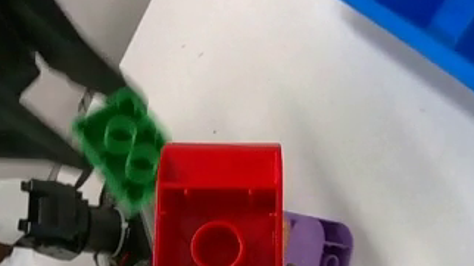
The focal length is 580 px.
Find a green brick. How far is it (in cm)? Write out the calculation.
Pixel: (119, 138)
Endpoints: (100, 169), (159, 129)
Apparent span = √((159 − 100)² + (169 − 129)²) = 71 px
Actual span ≈ 3.1 cm
Distance = focal length × actual span ÷ apparent span = 580 × 3.1 ÷ 71 = 25.3 cm
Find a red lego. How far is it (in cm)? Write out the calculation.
Pixel: (218, 210)
Endpoints: (153, 257), (281, 259)
Apparent span = √((281 − 153)² + (259 − 257)²) = 128 px
Actual span ≈ 3.1 cm
Distance = focal length × actual span ÷ apparent span = 580 × 3.1 ÷ 128 = 14.0 cm
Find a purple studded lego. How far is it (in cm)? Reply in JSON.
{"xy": [320, 247], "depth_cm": 42.9}
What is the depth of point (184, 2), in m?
0.75
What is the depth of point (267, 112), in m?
0.56
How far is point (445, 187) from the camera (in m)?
0.39
